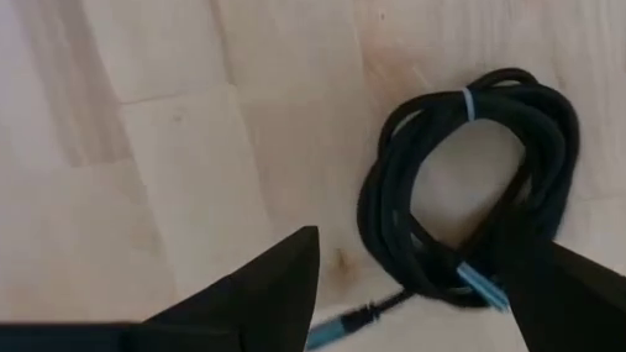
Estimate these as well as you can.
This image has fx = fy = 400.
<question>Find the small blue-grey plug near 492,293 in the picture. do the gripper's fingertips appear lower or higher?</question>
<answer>higher</answer>
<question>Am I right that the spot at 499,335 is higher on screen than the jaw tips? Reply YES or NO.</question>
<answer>NO</answer>
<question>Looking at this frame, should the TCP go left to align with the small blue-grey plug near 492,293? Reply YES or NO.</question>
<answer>NO</answer>
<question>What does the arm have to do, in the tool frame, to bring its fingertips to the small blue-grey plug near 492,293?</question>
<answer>3.3 cm right / 3.2 cm down / 2.0 cm forward</answer>
